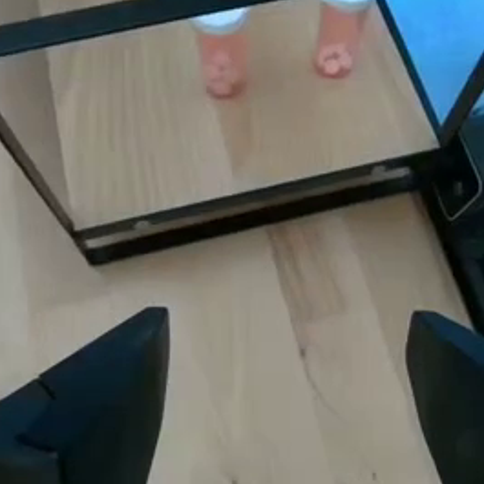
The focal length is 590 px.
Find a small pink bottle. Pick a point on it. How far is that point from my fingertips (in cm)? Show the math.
Where the fingertips would meet: at (291, 341), depth ≈ 11.0 cm
Small pink bottle: at (221, 37), depth ≈ 28.2 cm
Forward = object depth - fingertip depth = 28.2 - 11.0 = 17.2 cm
Right of the fingertips ≈ -1.7 cm
Down from the fingertips ≈ -11.5 cm
Total distance = sqrt(forward^2 + right^2 + down^2) = sqrt(17.2^2 + (-1.7)^2 + (-11.5)^2) = 20.8 cm
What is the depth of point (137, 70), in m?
0.336
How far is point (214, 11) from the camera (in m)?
0.180
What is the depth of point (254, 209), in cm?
35.0
